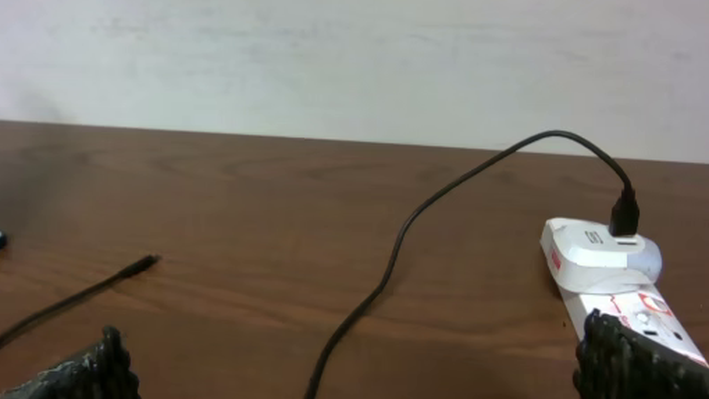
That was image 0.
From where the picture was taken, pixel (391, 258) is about 15.4 inches away.
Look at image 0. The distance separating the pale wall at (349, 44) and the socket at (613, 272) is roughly 15.6 inches.
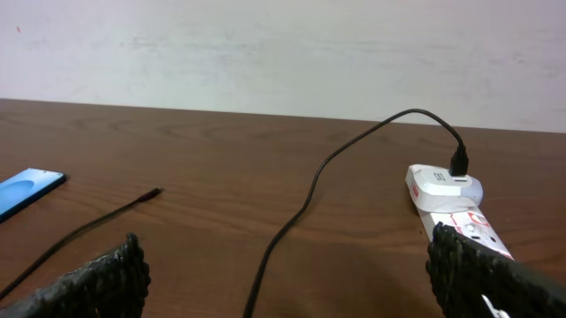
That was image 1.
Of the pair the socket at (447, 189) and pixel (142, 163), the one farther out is pixel (142, 163).
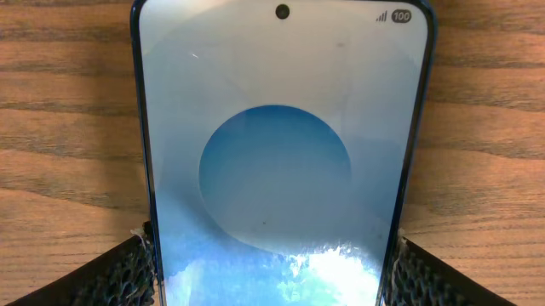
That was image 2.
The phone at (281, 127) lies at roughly 2.9 inches from the camera.
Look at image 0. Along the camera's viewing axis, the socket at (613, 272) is 12.1 inches out.
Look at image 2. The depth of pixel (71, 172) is 3.5 inches.
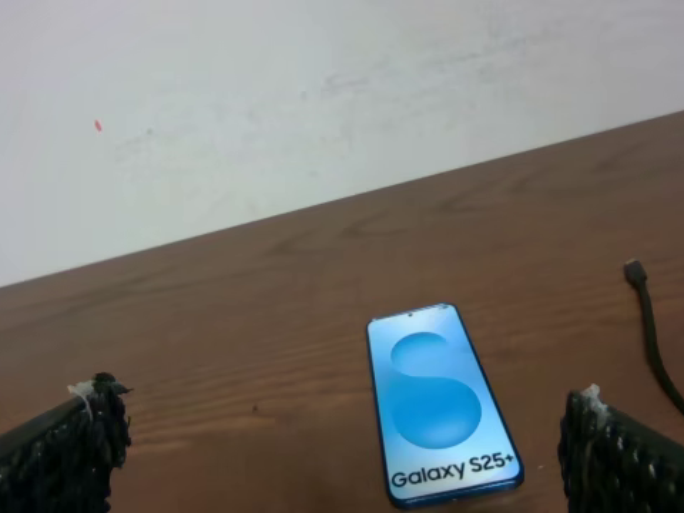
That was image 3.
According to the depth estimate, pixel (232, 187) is 23.2 inches from the camera.
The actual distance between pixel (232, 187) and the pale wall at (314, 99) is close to 5.9 inches.
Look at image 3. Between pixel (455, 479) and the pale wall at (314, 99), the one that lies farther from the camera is the pale wall at (314, 99).
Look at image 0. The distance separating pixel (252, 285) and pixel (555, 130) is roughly 17.1 inches.
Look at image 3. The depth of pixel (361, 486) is 10.4 inches.
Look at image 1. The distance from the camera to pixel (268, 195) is 15.2 inches.
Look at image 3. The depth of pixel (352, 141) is 22.9 inches.
